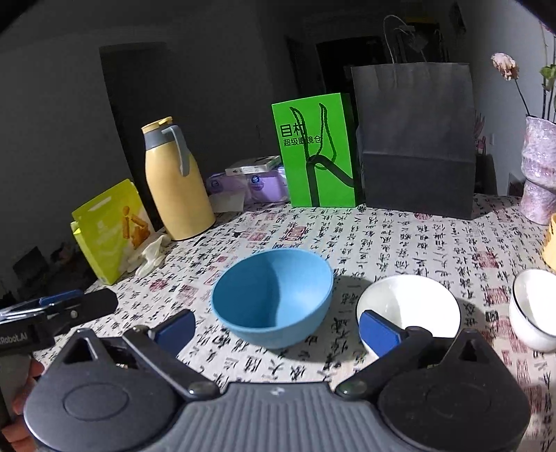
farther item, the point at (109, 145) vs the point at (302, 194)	The point at (109, 145).
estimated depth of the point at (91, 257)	49 centimetres.
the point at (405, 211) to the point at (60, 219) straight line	272 centimetres.
